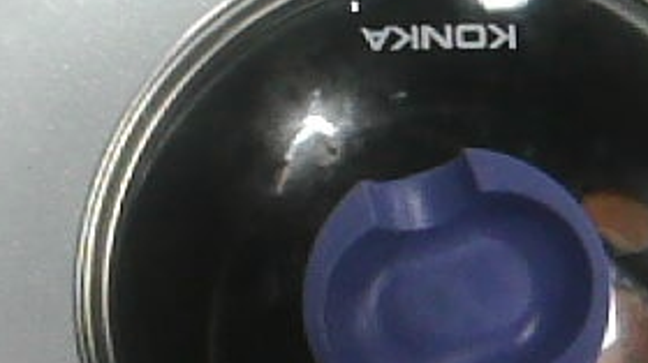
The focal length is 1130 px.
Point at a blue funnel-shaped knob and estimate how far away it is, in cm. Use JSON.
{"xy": [459, 299], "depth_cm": 23.2}
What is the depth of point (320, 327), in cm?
22.5
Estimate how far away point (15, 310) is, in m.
0.361
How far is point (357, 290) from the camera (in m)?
0.227
